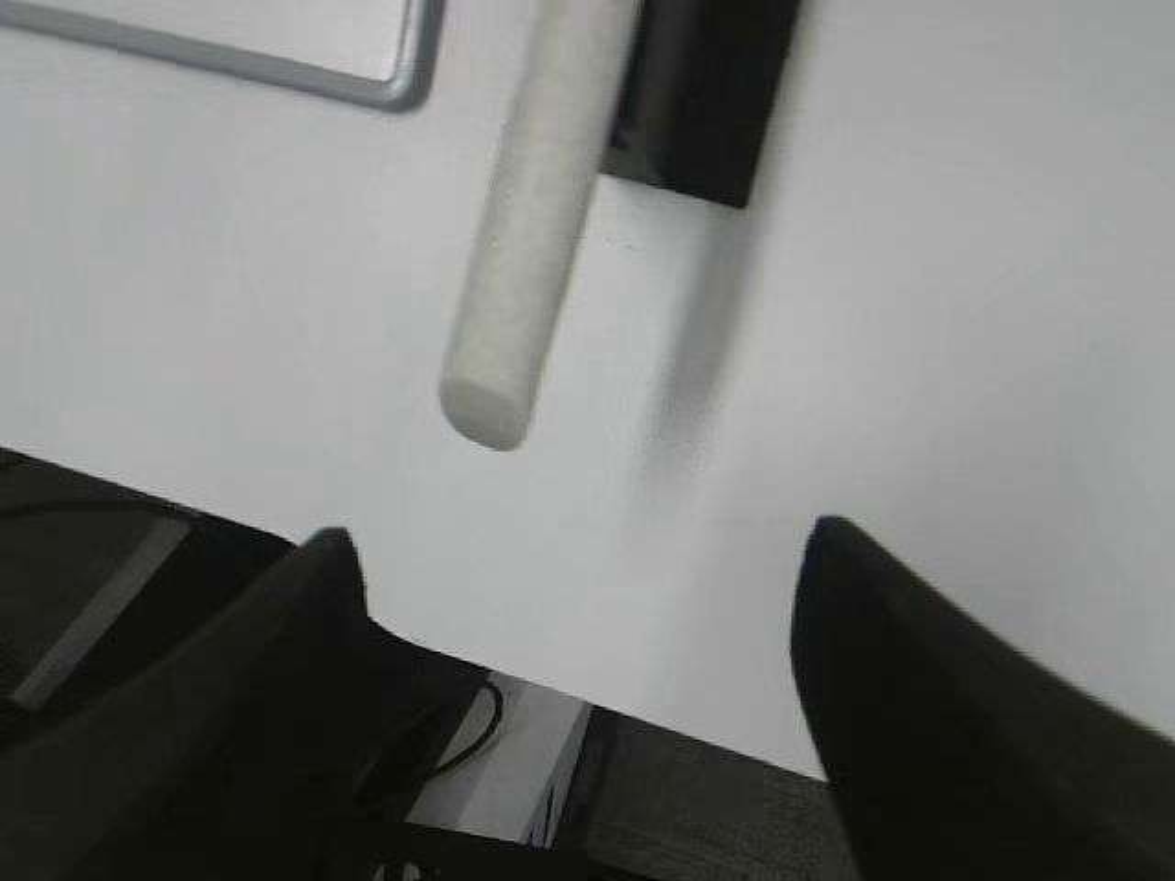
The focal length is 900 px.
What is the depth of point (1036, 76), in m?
0.29
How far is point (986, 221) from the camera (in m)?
0.29
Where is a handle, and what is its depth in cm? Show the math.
Position in the image: (564, 101)
Edges: (486, 202), (580, 228)
Apparent size = √((580 - 486)² + (228 - 202)²) = 98 px
Real size ≈ 1.8 cm
Distance from the camera = focal length · real size / apparent size = 900 · 1.8 / 98 = 16.5 cm
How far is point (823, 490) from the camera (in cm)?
31.3
